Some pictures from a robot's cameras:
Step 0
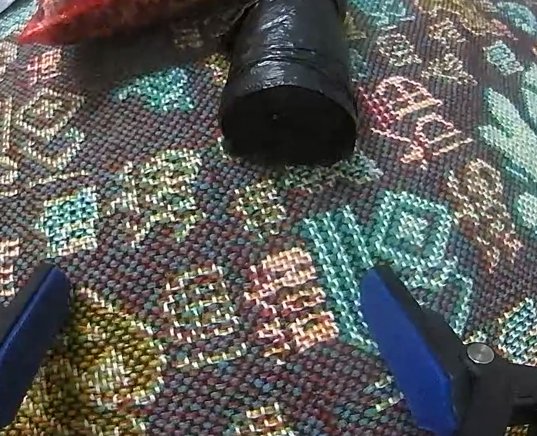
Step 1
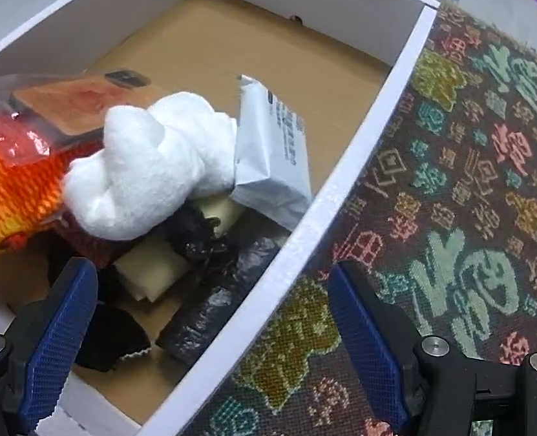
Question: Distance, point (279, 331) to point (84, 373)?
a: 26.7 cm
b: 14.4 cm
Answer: b

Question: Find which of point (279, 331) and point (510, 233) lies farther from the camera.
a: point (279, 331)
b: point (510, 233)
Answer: b

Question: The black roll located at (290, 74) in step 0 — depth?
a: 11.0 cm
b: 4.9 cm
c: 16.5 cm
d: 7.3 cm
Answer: a

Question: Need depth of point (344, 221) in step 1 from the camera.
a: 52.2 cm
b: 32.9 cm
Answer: b

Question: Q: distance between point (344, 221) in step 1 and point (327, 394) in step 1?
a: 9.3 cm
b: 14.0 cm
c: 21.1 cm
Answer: b

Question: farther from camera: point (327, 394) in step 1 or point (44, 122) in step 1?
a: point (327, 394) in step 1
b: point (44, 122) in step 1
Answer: a

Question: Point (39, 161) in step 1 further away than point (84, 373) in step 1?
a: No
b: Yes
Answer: a

